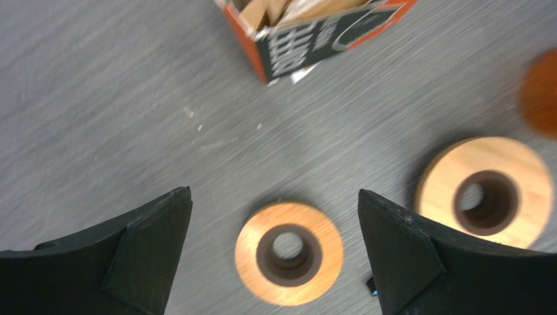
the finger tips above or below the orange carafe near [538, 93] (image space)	below
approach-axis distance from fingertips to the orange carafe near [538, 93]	12.3cm
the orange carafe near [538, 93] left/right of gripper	right
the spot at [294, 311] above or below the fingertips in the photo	below
